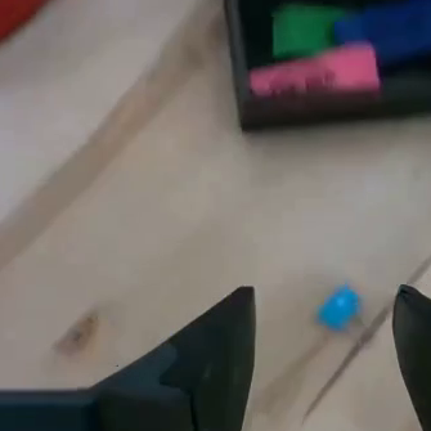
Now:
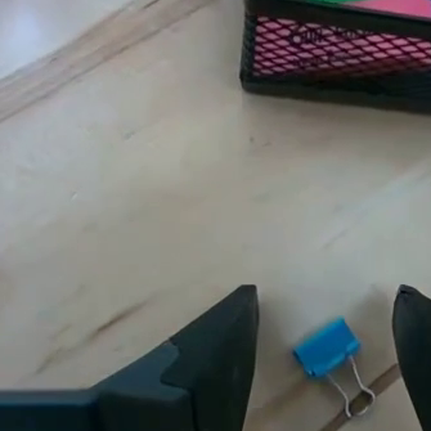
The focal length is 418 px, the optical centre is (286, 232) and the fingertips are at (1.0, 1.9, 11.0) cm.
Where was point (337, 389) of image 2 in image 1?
[350, 332]
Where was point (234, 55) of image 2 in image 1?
[228, 106]
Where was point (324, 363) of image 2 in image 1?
[339, 316]
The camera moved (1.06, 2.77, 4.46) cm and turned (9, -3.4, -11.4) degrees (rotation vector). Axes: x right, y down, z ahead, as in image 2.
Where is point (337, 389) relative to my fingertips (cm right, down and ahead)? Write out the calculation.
Match in image 1: (350, 332)
Lens distortion: small
With the camera's turn undone = (350, 332) rotated by (-9, 3.4, 11.4) degrees = (350, 420)
Shift in y = 420 - 389 = 31 px
Pixels from centre = 420 - 232 = 188 px
Depth = (focal length · move down - pixels from centre · move ahead) / shift = (418 · 2.77 - 188 · 4.46) / 31 = (1157.86 - 838.48) / 31 = 319.38 / 31 = 10.3 cm
Right of the camera = (x - centre x) · depth / focal length = (337 - 286) · 10.3 / 418 = 1.3 cm
Down from the camera = (y - centre y) · depth / focal length = (389 - 232) · 10.3 / 418 = 3.9 cm
Offset = (right, down, depth) - fingertips = (1.3, 3.9, 10.3) - (1.0, 1.9, 11.0) = (0.3, 2.0, -0.7) cm
If I closed now, would that point be between the fingertips? maybe
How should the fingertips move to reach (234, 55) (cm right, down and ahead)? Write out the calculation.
Match in image 1: (228, 106)
Lens distortion: small
With the camera's turn undone = (228, 106) rotated by (-9, 3.4, 11.4) degrees = (273, 169)
Shift in y = 169 - 55 = 114 px
Pixels from centre = 169 - 232 = -63 px
Depth = (focal length · move down - pixels from centre · move ahead) / shift = (418 · 2.77 - (-63) · 4.46) / 114 = (1157.86 - (-280.98)) / 114 = 1438.84 / 114 = 12.6 cm
Right of the camera = (x - centre x) · depth / focal length = (234 - 286) · 12.6 / 418 = -1.6 cm
Down from the camera = (y - centre y) · depth / focal length = (55 - 232) · 12.6 / 418 = -5.3 cm
Offset = (right, down, depth) - fingertips = (-1.6, -5.3, 12.6) - (1.0, 1.9, 11.0) = (-2.6, -7.2, 1.6) cm
If I closed now, would that point be between the fingertips? no
